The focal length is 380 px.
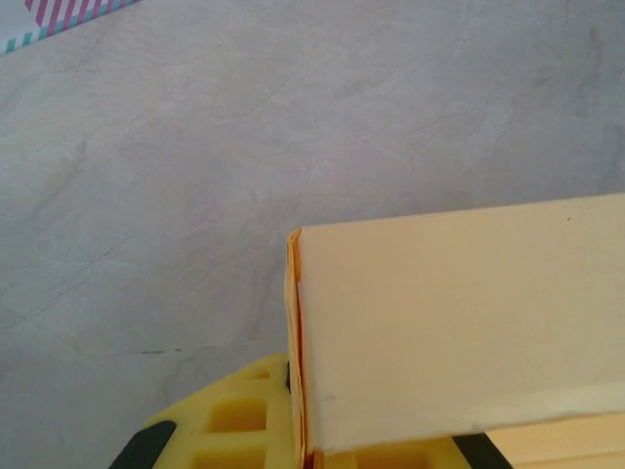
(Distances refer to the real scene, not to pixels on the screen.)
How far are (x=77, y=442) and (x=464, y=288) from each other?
160mm

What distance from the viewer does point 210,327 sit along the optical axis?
170 mm

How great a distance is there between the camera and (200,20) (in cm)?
28.7

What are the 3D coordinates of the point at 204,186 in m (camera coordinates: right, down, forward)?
(-0.056, -0.027, 0.209)

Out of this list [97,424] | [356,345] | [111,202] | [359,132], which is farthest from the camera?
[359,132]

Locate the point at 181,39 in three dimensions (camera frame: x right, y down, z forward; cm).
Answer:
(-9.1, -14.2, 27.6)

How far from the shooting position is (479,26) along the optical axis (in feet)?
0.903

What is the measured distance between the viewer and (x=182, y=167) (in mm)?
216

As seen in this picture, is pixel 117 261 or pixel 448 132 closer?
pixel 117 261

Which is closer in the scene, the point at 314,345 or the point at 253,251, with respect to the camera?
the point at 314,345

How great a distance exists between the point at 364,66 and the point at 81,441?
255mm

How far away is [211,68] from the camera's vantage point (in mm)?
259

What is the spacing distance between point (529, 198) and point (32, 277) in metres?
0.254

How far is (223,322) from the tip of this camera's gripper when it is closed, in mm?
87

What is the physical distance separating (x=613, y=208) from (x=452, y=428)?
56 mm

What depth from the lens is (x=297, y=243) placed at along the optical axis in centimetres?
7.8

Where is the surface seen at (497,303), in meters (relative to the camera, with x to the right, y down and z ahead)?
(0.033, 0.012, 0.065)

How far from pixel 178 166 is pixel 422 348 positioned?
0.188 m

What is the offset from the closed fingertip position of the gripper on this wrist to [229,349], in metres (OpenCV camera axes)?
(-0.034, 0.014, 0.072)

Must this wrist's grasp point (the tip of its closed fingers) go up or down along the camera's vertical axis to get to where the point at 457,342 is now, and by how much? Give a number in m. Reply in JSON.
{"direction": "up", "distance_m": 0.018}

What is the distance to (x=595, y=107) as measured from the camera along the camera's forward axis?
232 mm

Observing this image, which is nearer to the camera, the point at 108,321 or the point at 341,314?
the point at 341,314

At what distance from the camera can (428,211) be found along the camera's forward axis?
0.649 ft

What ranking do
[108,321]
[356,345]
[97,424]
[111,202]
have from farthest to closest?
[111,202] → [108,321] → [97,424] → [356,345]

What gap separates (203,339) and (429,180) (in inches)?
5.53

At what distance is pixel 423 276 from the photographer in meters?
0.070

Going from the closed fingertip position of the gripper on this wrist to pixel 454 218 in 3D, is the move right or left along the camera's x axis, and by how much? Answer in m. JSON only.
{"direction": "right", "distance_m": 0.029}
